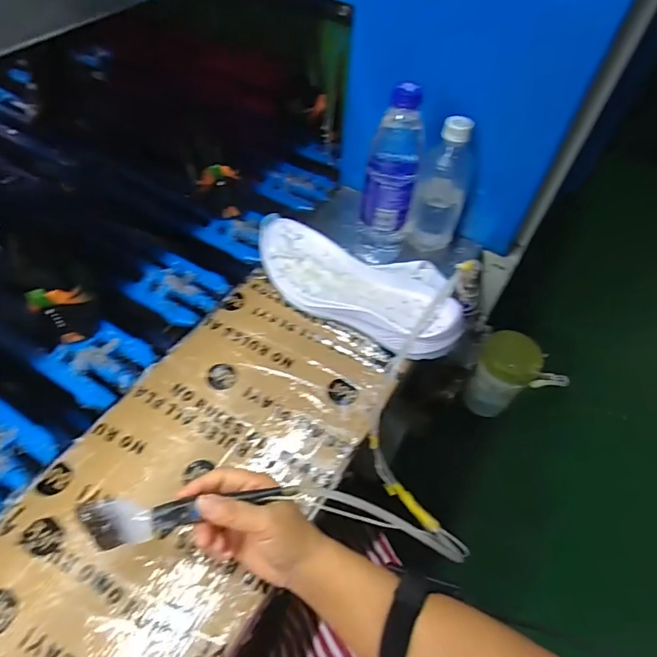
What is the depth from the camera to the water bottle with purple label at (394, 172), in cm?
56.7
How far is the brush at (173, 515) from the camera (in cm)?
36.0
